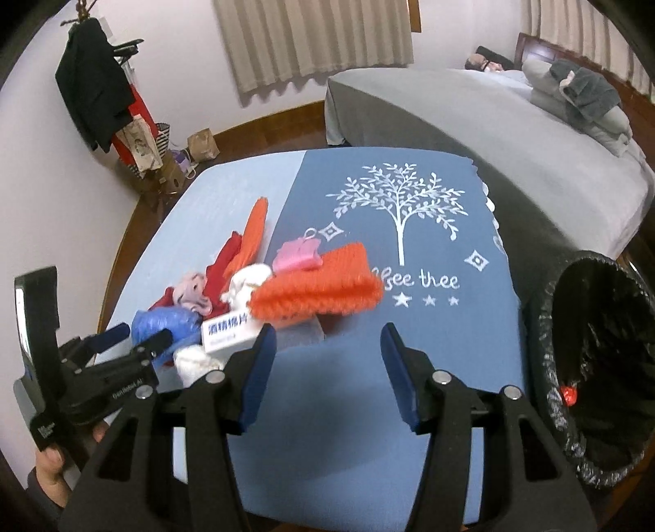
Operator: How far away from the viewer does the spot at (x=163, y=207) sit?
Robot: 1.257 m
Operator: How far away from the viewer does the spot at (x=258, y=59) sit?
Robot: 1.330 m
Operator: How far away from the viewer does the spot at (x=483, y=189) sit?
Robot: 0.355 m
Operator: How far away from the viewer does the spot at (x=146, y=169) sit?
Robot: 1.039 m
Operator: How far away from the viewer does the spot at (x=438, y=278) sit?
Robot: 0.262 m
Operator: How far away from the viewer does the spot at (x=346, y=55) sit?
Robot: 1.499 m
